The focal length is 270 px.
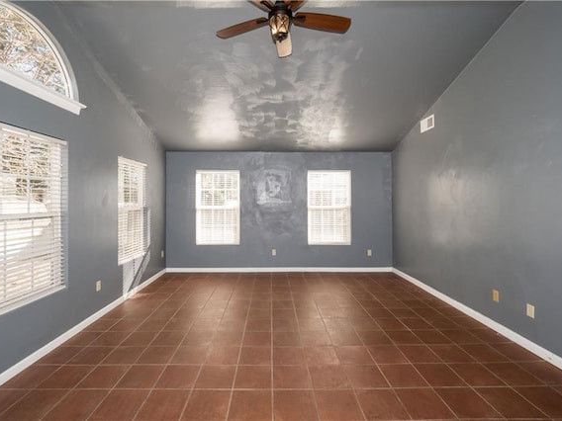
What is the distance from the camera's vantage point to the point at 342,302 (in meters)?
3.70

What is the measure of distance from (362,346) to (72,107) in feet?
11.9

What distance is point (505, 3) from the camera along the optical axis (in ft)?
8.34

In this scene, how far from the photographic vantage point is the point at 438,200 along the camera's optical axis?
388 cm

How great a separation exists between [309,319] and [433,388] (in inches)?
55.4

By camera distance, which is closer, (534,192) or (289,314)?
(534,192)

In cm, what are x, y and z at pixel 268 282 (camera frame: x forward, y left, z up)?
(467, 21, -122)

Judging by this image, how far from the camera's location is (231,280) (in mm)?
4804

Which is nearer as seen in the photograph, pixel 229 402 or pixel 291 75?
pixel 229 402

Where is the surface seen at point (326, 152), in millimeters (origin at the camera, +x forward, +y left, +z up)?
(5428, -884, 1142)

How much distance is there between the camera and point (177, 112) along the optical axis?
3.98 meters

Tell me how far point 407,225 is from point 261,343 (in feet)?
11.2

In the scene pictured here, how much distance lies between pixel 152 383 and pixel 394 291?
347 centimetres

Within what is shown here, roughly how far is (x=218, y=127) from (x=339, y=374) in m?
3.78

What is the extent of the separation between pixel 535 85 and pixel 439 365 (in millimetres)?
2539

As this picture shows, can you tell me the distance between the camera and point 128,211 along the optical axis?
3.97 metres

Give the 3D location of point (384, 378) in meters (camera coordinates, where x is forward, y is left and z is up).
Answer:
(2.10, -0.78, -1.27)

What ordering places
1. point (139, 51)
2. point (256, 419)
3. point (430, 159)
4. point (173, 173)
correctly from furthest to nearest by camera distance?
point (173, 173) → point (430, 159) → point (139, 51) → point (256, 419)

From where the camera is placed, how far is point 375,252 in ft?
17.8

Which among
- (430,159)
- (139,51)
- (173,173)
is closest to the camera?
(139,51)

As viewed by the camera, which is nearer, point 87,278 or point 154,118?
point 87,278

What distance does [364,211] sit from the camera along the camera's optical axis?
5.43m

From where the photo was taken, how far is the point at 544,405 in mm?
1819
